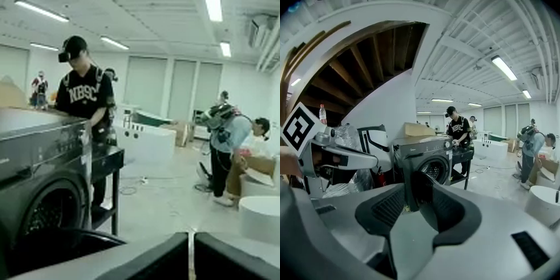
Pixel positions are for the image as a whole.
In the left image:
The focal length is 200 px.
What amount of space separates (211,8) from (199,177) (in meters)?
2.628

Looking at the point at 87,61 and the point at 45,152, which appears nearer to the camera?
the point at 45,152

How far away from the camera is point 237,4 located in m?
2.458

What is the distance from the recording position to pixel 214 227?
1.906 meters

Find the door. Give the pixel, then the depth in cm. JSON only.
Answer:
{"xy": [60, 244], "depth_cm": 42.6}

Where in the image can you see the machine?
[0,185]

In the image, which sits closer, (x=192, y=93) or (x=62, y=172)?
(x=62, y=172)

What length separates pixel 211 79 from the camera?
4.422m

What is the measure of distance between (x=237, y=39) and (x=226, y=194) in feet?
11.341

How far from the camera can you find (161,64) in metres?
4.859

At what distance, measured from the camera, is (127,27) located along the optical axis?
4.522m

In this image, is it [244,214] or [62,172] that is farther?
[244,214]

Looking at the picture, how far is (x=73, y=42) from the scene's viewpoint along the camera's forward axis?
144.1cm

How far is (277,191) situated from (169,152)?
7.214 ft

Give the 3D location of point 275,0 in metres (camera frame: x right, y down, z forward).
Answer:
(1.760, -1.964, 1.991)

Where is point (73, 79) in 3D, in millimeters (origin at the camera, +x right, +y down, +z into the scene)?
(-566, -504, 1660)

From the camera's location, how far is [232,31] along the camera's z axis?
11.463 ft

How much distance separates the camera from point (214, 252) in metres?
0.080

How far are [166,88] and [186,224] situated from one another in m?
3.617
